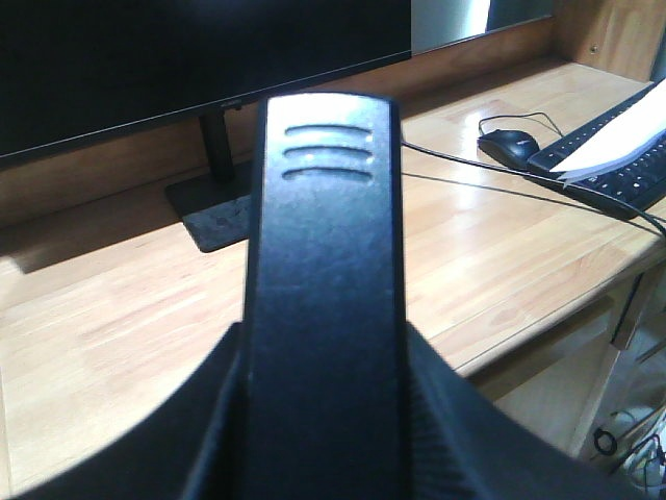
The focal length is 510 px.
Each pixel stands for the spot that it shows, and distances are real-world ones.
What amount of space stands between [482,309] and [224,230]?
32.8 centimetres

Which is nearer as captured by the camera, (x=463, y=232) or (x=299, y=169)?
(x=299, y=169)

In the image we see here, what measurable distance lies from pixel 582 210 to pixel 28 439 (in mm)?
648

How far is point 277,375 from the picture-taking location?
9.4cm

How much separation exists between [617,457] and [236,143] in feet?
3.233

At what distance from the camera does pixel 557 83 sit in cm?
99.1

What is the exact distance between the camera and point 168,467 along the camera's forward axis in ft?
0.220

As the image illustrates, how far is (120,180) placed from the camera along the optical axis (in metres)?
0.762

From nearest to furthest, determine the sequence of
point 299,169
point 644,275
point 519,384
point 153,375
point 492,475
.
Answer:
point 492,475 < point 299,169 < point 153,375 < point 519,384 < point 644,275

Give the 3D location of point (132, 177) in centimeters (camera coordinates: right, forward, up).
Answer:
(-28.0, 76.9, 7.3)

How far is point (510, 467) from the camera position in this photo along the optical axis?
6.7cm

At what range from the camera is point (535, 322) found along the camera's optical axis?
1.671 ft

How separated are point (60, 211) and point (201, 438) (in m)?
0.745

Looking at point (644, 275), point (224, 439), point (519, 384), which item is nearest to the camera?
point (224, 439)

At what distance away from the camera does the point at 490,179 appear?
729 mm

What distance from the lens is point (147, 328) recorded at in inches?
20.99

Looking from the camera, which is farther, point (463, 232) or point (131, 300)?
point (463, 232)

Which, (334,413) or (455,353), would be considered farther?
(455,353)

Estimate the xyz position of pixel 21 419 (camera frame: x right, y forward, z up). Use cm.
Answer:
(-26.1, 45.1, -16.8)

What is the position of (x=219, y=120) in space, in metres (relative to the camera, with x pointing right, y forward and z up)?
(-0.138, 0.700, 0.145)

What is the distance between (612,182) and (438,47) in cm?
44.6

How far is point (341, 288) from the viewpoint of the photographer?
0.331 ft

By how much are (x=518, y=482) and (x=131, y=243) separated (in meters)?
0.654
